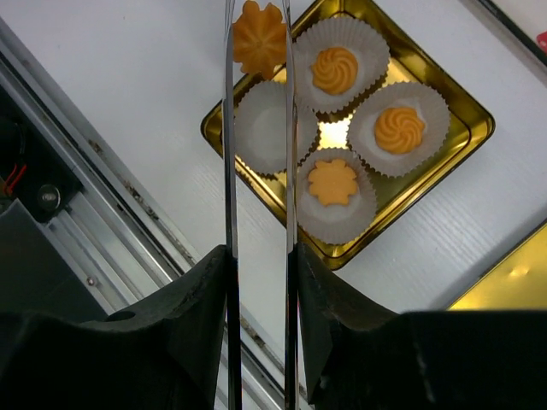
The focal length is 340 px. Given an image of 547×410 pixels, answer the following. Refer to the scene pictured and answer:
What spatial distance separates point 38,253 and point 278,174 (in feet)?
0.992

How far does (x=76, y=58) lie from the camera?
37.0 cm

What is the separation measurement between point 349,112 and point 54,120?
32.5 cm

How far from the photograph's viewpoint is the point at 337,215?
30.1cm

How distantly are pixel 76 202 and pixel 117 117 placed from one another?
108 millimetres

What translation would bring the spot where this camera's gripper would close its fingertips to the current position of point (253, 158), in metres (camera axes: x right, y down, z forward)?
(-0.014, -0.064, 0.161)

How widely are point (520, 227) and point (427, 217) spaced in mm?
76

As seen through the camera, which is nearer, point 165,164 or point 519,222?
point 519,222

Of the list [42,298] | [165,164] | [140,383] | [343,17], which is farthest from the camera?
[42,298]

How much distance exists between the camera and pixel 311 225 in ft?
0.981

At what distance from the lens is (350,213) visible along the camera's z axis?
29.4cm

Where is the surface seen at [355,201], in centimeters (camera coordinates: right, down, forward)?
(6.9, -0.5, 29.3)

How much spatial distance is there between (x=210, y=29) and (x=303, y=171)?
17.6 cm

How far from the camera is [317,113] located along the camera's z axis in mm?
308

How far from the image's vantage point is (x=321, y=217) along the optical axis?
0.307 m

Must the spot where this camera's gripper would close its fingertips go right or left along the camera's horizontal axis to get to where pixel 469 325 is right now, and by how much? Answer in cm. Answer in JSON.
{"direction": "right", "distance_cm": 2.4}

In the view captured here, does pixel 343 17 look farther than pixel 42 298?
No

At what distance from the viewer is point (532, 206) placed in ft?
0.932

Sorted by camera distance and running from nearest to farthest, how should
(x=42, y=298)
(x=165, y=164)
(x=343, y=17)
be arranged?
1. (x=343, y=17)
2. (x=165, y=164)
3. (x=42, y=298)

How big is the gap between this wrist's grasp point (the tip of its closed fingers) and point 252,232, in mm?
190

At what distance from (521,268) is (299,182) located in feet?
0.673

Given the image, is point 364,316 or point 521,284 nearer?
point 364,316

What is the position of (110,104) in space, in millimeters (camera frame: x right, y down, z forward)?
(-179, -112, 364)

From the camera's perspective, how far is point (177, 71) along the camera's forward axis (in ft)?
1.135

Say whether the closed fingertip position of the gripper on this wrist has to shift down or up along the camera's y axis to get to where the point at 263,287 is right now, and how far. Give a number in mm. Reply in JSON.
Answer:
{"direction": "down", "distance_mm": 61}

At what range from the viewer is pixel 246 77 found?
28.2 cm

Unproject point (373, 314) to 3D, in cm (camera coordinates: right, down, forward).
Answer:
(2.1, 2.3, 7.3)
